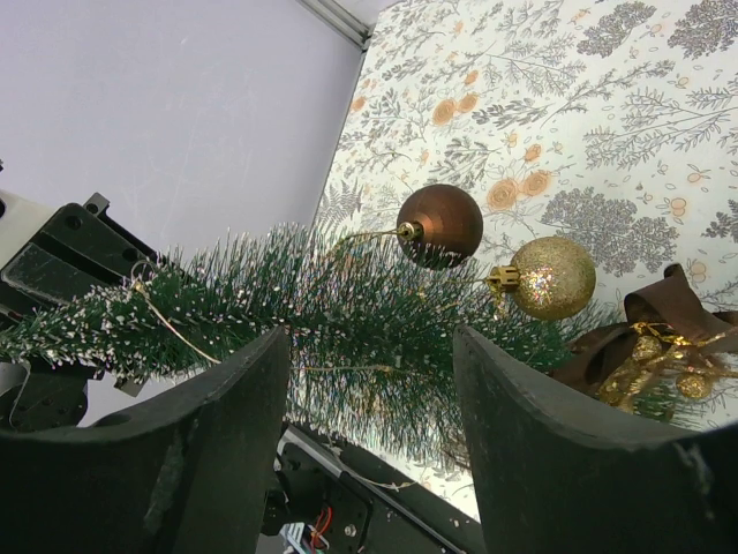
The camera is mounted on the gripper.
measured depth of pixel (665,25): 42.6 cm.
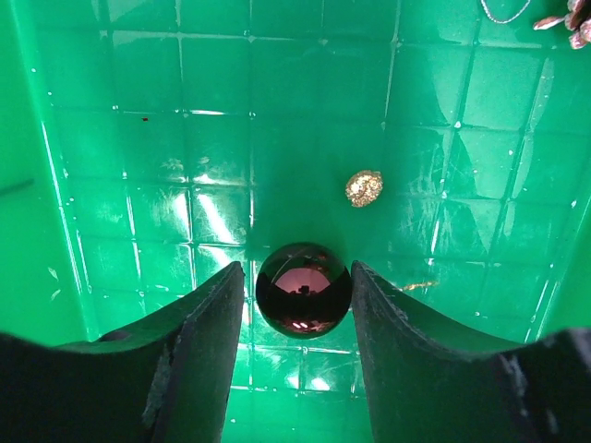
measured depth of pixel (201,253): 15.8 cm.
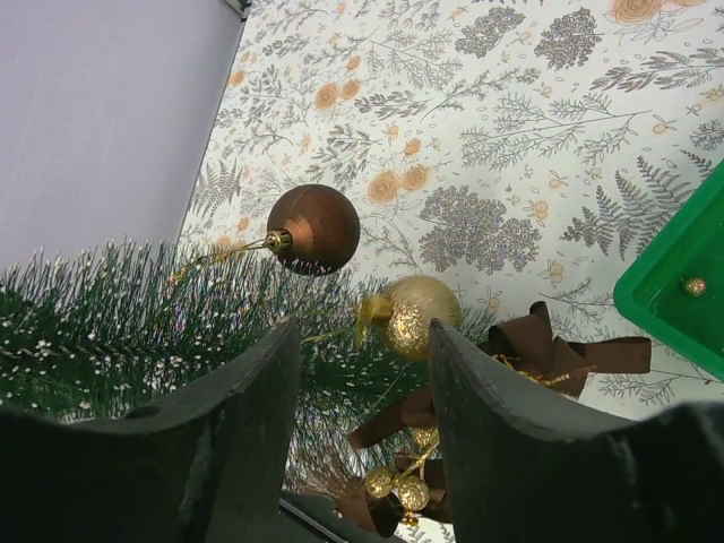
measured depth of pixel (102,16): 65.4 cm.
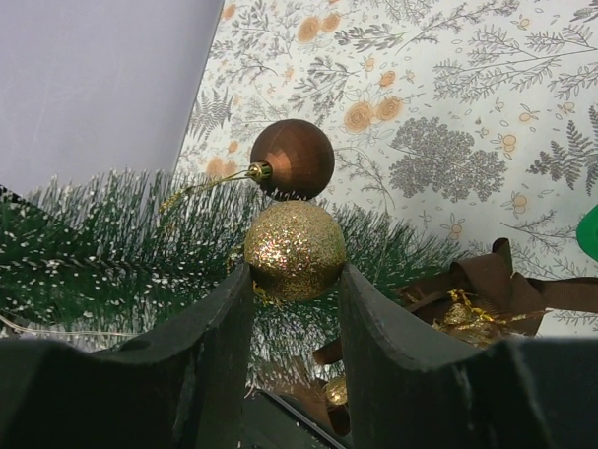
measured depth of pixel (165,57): 74.3 cm.
